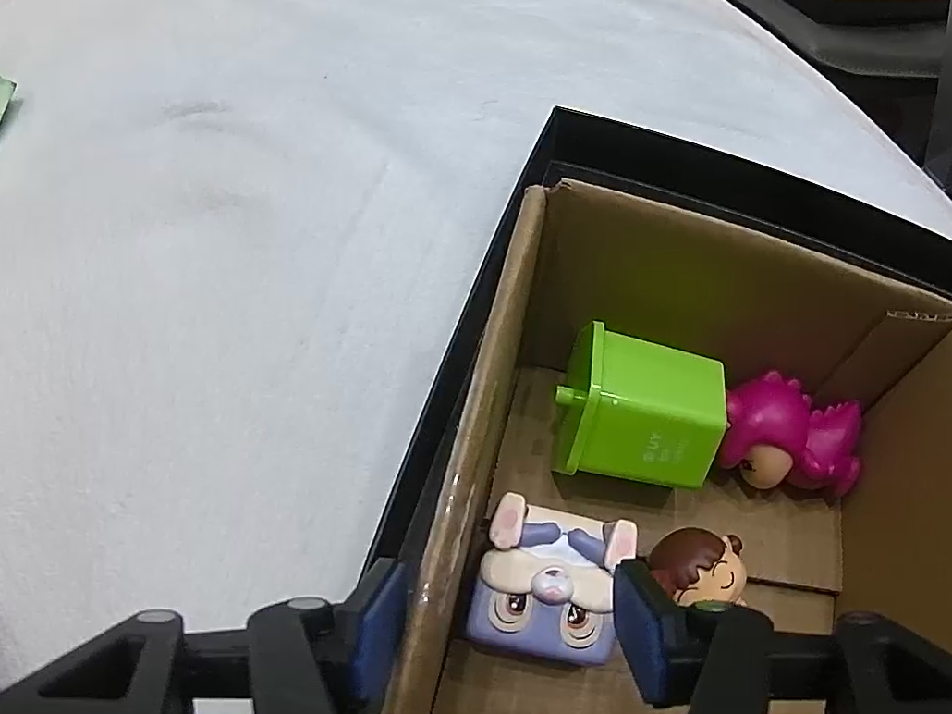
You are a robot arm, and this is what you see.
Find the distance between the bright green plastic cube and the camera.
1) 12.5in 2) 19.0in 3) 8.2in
3

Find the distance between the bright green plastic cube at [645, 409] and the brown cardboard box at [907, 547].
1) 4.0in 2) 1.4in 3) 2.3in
1

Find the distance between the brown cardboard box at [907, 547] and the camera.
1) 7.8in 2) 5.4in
1

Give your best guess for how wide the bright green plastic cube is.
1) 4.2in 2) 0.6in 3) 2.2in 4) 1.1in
3

